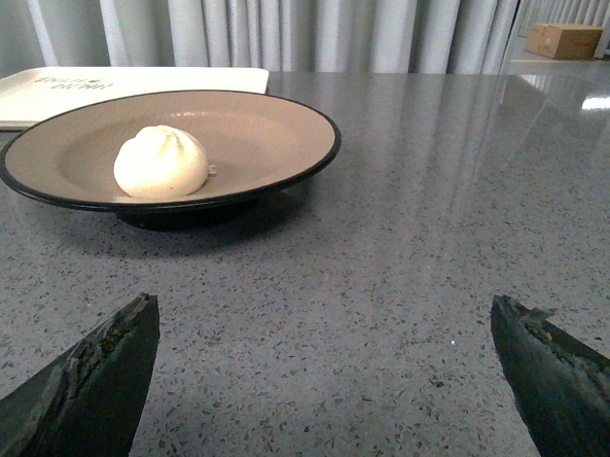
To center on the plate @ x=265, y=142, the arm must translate left.
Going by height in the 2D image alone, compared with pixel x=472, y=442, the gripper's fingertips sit higher.
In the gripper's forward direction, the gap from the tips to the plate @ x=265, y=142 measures 9 inches.
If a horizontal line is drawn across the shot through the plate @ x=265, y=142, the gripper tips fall below it.
